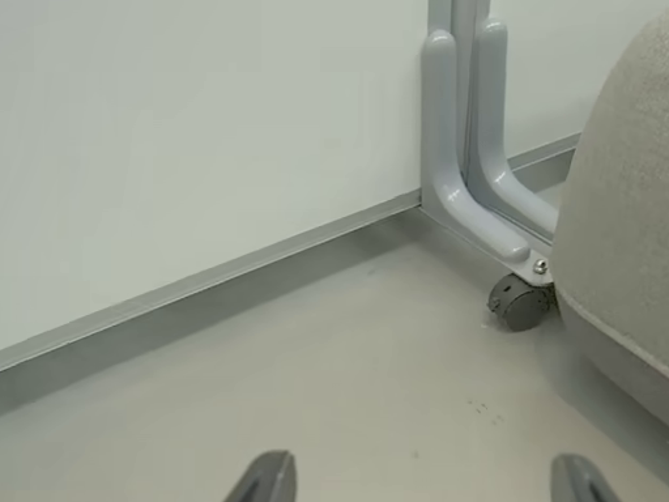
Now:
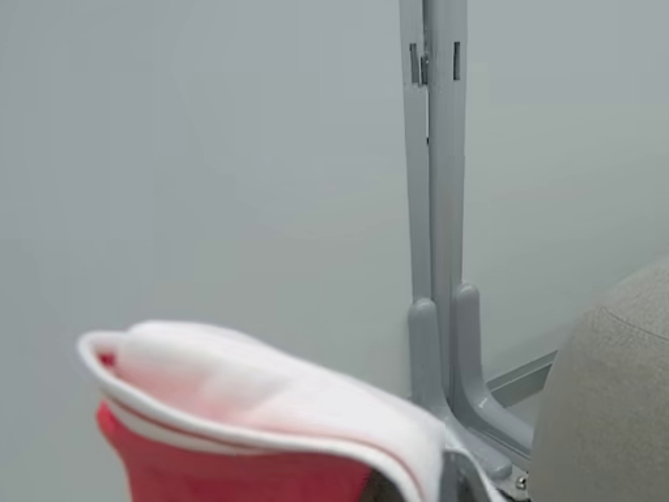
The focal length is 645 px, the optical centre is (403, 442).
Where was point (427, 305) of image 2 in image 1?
[445, 39]
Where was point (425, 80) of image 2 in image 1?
out of view
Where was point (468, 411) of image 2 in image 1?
[483, 186]
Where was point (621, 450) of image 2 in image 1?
out of view
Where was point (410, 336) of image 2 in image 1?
[423, 82]
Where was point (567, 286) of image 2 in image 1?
[613, 45]
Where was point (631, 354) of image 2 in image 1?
out of view
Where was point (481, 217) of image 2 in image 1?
out of view
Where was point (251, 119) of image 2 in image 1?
out of view
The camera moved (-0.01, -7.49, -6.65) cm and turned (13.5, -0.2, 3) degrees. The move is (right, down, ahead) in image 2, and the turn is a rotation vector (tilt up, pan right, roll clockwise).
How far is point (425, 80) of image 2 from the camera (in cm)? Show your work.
Match in image 1: out of view, so can't triangulate
Depth ≈ 62.3 cm
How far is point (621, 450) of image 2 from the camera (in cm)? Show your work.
Match in image 1: out of view, so can't triangulate
Depth ≈ 49.4 cm
